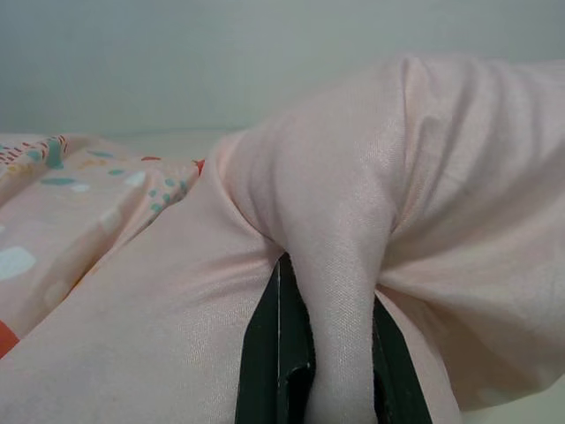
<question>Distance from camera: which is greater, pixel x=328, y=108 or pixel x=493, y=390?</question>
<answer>pixel x=493, y=390</answer>
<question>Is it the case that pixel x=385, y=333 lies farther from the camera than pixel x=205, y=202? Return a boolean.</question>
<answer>false</answer>
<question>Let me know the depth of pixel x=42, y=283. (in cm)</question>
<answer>21.1 cm</answer>
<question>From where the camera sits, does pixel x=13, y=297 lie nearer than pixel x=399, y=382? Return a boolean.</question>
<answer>false</answer>
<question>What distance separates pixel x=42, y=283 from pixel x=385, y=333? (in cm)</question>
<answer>21.6 cm</answer>
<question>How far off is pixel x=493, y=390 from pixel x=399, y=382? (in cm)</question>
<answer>10.5 cm</answer>
